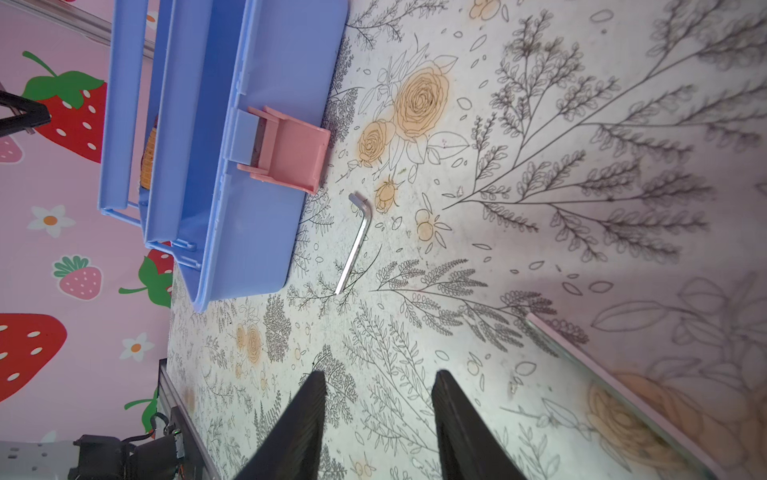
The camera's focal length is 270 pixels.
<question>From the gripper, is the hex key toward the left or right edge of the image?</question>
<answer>Left</answer>
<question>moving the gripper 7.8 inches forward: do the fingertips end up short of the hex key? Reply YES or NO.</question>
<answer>NO</answer>
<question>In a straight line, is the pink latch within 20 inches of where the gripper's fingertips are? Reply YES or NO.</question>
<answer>YES</answer>
